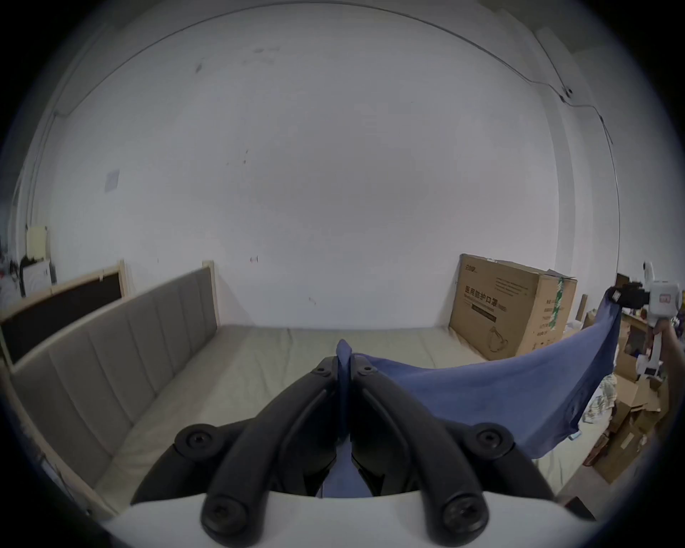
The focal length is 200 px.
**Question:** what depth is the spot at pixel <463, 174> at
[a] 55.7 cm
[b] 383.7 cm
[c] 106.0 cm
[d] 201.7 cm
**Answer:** c

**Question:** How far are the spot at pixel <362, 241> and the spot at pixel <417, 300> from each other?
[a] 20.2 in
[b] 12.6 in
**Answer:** a

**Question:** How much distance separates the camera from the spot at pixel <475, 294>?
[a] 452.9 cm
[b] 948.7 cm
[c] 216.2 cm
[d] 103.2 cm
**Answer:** d

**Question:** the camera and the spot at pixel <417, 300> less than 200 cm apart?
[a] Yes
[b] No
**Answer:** a

